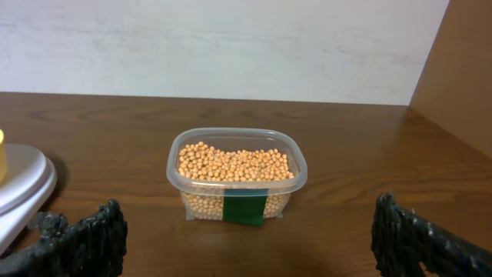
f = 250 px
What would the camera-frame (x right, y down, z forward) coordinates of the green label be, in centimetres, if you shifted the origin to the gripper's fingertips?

0.0, 4.4, 18.3

